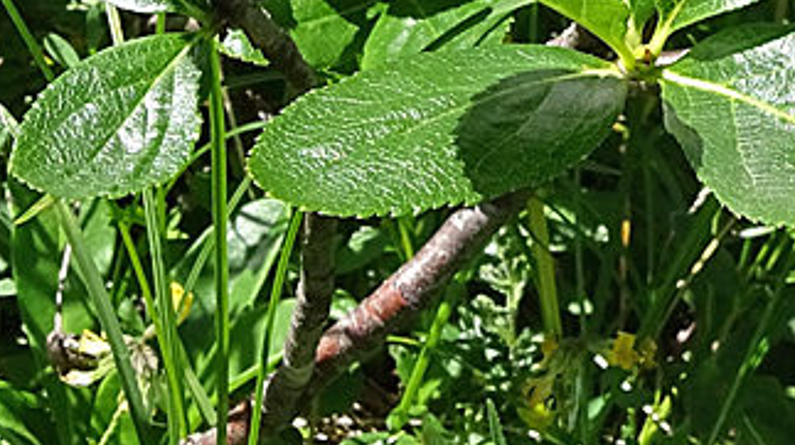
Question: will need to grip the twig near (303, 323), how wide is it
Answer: 0.6 cm

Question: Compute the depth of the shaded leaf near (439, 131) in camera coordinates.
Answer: 34.9 cm

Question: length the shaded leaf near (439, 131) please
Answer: 5.8 cm

